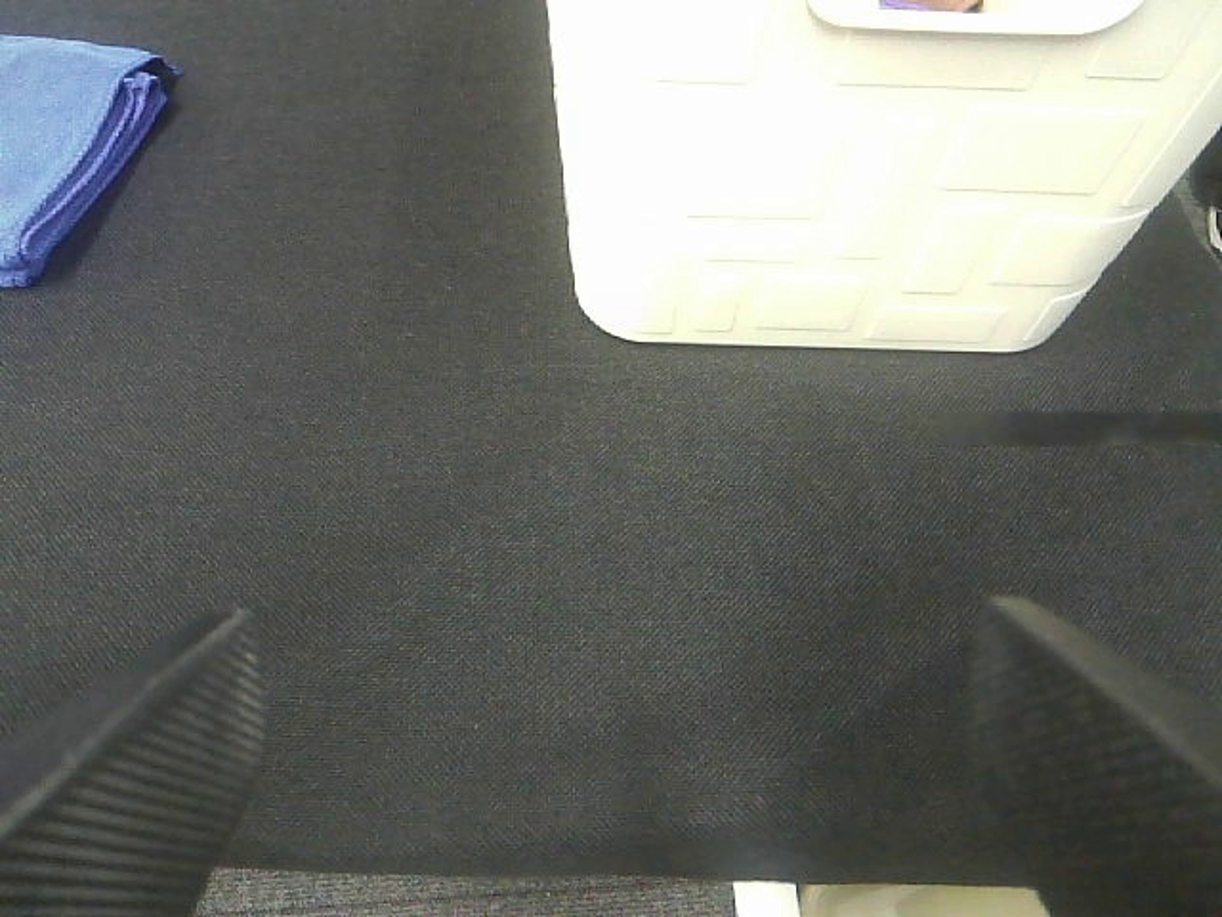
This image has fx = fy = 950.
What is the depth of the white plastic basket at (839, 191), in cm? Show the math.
Actual span ≈ 20.6 cm
Edges: (564, 176), (1182, 176)
Span in the image = 1182 - 564 = 618 px
Depth = focal length * actual span / span in the image = 950 * 20.6 / 618 = 31.7 cm
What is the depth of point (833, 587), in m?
0.358
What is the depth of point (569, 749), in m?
0.323
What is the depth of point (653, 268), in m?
0.366
